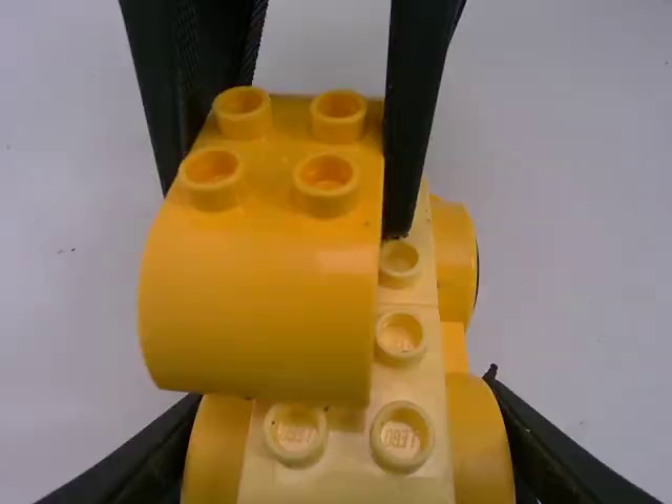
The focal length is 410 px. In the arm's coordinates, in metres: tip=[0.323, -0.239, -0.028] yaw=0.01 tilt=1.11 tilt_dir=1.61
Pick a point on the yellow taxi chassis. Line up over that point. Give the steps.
Yellow taxi chassis: at (347, 477)
Spot straight below the gripper: (347, 404)
Gap right in the image ≈ 0.002 m
Gap up in the image ≈ -0.021 m
Image right, in the arm's axes = (cos(yaw), sin(yaw)) = (cos(0.01), sin(0.01)) = (1.000, 0.010)
Image up, in the arm's axes = (-sin(yaw), cos(yaw)) = (-0.010, 1.000)
Move = gap right * image right + gap up * image up = 0.002 * (1.000, 0.010) + (-0.021) * (-0.010, 1.000) = (0.002, -0.021) m
Goal = tip + move = (0.323, -0.239) + (0.002, -0.021) = (0.325, -0.260) m
Distance to move = sqrt(0.002^2 + (-0.021)^2) = 0.021 m
Lined up to begin with (within 0.02 m)? 0.021 >= 0.02, so no
